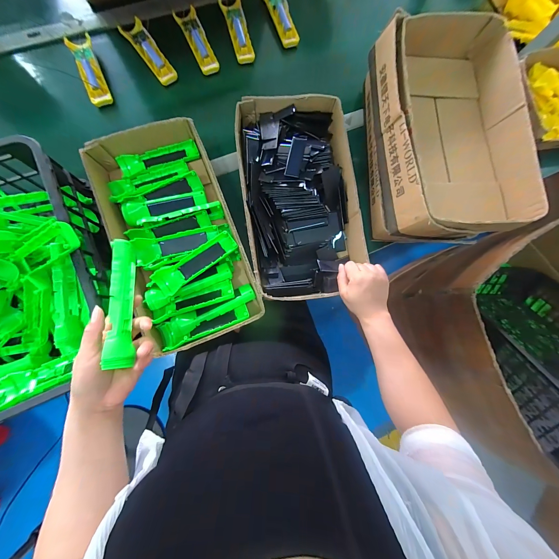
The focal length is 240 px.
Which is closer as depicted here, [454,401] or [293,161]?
[293,161]

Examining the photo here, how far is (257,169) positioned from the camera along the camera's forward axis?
493mm

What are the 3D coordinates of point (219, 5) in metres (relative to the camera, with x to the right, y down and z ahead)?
(-0.140, -0.642, 0.557)

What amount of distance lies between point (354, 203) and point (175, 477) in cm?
50.1

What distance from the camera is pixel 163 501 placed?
210 mm

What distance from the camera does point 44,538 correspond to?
0.255 m

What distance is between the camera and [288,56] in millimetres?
612

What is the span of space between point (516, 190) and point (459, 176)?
119 millimetres

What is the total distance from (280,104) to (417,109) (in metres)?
0.299

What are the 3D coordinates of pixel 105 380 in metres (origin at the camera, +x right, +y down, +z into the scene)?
(-0.207, 0.121, 0.283)

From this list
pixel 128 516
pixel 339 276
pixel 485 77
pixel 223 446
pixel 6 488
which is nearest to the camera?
pixel 128 516

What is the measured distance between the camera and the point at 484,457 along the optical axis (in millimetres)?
713

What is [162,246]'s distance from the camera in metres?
0.467

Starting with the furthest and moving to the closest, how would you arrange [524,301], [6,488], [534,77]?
1. [6,488]
2. [524,301]
3. [534,77]

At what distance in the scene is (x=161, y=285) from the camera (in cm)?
44.2

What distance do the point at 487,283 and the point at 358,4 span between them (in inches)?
45.44

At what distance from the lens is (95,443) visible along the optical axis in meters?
0.278

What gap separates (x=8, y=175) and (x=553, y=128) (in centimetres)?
118.1

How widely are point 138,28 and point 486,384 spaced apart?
1.134 meters

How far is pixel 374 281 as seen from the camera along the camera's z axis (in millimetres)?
406

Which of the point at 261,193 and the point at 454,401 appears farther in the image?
the point at 454,401

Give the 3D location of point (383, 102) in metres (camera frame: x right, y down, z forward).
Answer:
(0.198, -0.337, 0.452)

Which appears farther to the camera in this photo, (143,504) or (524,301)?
(524,301)
